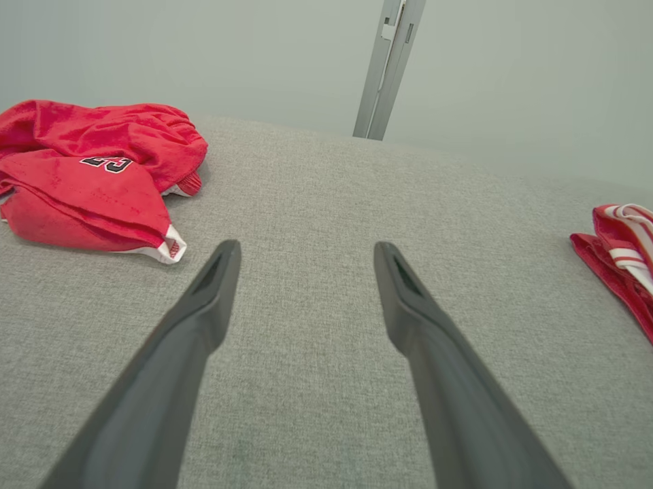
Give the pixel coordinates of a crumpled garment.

column 103, row 204

